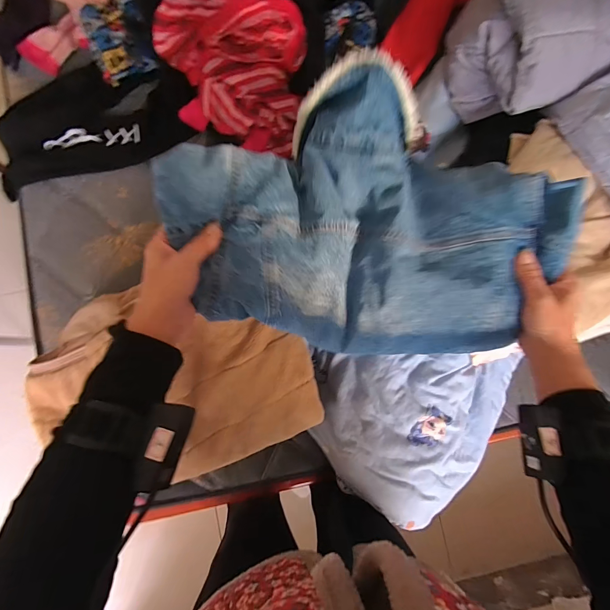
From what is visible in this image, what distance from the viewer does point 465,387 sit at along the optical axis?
0.665 m

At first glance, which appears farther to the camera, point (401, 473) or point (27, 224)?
point (27, 224)

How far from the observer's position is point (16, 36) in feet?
2.536

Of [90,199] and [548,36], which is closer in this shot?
[548,36]

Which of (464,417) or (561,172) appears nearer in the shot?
(561,172)

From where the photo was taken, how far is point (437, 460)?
25.01 inches

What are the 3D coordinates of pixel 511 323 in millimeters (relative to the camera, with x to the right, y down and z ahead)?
(247, 22, 393)

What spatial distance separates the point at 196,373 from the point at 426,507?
1.736ft

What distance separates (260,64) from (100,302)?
1.830ft

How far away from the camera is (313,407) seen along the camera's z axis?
636 millimetres

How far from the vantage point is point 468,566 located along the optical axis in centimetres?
116.2

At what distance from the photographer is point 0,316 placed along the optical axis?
1.325 metres

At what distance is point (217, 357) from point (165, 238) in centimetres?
27.4

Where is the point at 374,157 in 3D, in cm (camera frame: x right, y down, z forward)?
(7.8, -16.6, 37.3)

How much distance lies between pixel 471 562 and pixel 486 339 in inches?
47.57

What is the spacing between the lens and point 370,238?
39.9 cm

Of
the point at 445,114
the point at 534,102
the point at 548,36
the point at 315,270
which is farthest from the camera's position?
the point at 445,114

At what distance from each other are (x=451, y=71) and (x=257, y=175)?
1.885 feet

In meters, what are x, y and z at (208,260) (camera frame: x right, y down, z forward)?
(-0.104, -0.047, 0.350)

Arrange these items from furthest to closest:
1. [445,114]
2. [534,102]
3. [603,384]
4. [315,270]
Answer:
[603,384] > [445,114] > [534,102] > [315,270]

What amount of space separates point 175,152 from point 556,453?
0.485 metres

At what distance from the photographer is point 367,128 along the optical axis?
0.363 metres

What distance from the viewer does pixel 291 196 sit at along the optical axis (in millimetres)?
386
